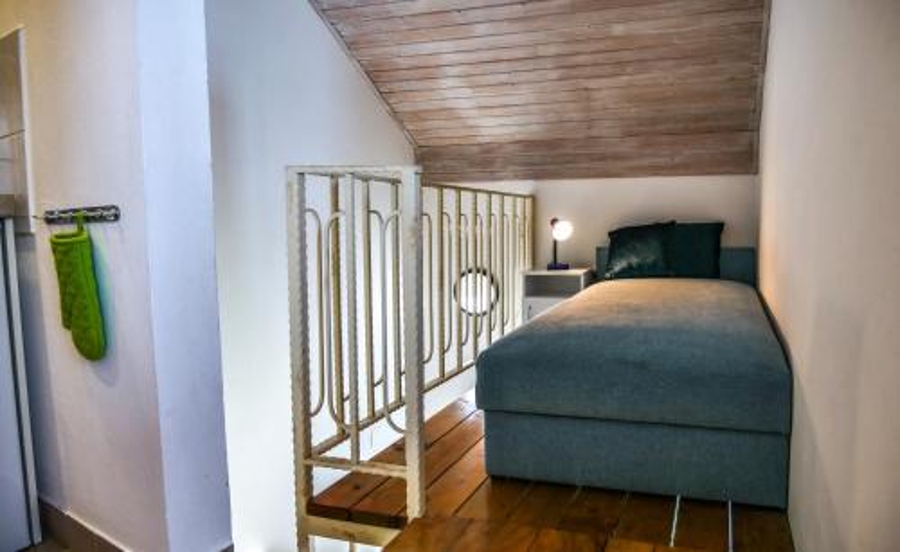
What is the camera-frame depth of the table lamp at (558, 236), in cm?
404.3
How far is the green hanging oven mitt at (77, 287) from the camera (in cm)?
171.6
